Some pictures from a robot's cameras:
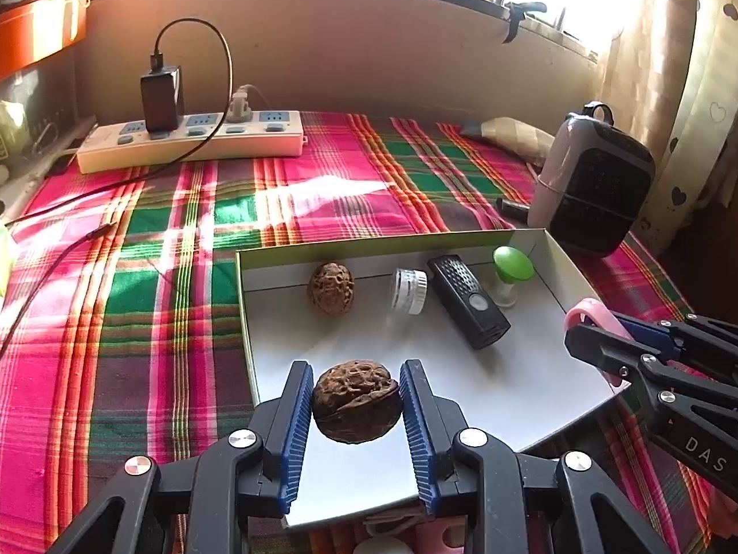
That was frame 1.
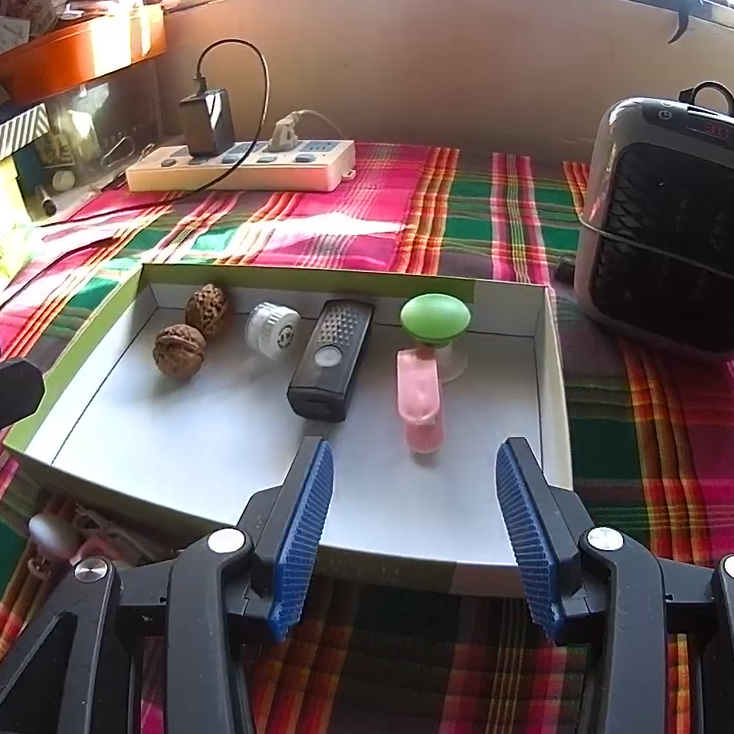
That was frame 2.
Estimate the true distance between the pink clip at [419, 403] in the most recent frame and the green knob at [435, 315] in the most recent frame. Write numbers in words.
Forty-seven millimetres.

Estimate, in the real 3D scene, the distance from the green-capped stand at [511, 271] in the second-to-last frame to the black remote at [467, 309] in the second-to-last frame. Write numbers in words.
Forty-nine millimetres.

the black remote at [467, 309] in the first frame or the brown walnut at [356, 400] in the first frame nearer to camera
The brown walnut.

